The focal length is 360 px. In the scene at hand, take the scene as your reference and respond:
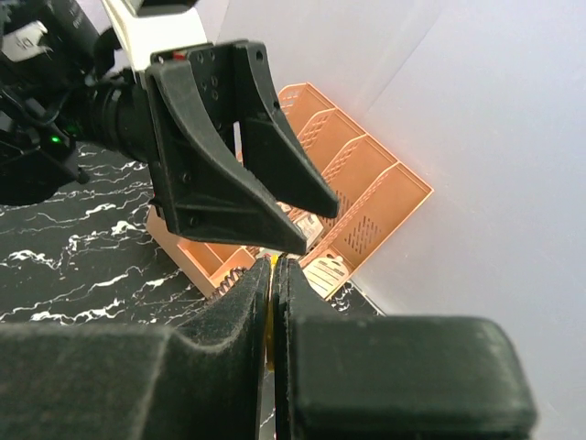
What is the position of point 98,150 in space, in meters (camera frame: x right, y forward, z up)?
(-0.397, 0.727, 0.148)

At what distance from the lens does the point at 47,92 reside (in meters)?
0.216

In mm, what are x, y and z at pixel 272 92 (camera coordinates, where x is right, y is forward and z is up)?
(-14, 235, 86)

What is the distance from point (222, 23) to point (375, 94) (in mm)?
422

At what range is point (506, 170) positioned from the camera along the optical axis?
588 millimetres

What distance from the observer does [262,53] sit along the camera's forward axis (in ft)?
0.750

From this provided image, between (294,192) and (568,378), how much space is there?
67.1 centimetres

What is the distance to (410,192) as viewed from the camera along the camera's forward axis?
66.9cm

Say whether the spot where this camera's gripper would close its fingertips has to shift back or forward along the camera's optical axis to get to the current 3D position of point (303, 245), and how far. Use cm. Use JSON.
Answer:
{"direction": "forward", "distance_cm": 5.5}

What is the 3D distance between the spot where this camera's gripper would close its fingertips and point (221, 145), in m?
0.080

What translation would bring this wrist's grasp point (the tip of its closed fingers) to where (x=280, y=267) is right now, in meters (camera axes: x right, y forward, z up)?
(0.003, -0.014, 0.000)

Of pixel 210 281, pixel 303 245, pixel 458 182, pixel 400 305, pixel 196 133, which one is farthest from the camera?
pixel 400 305

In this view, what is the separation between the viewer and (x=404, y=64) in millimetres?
634

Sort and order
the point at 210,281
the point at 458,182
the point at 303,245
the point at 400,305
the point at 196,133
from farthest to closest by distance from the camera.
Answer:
the point at 400,305 > the point at 458,182 > the point at 210,281 > the point at 303,245 > the point at 196,133

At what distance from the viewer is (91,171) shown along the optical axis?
68.2 centimetres

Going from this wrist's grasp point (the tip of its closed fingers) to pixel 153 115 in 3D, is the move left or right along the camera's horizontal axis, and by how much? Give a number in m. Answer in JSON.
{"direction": "left", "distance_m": 0.063}

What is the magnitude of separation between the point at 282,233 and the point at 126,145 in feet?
0.390

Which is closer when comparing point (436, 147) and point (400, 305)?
point (436, 147)

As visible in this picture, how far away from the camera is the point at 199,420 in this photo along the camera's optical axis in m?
0.050

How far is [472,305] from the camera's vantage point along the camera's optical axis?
686 millimetres

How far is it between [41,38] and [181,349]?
231 millimetres

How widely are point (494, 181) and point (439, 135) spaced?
121mm

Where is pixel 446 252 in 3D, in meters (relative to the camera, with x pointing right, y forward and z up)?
(0.293, 0.688, -0.056)

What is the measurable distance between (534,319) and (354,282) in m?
0.339

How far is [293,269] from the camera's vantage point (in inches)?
5.10

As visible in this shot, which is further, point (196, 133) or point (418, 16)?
point (418, 16)

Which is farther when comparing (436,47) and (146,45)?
(436,47)
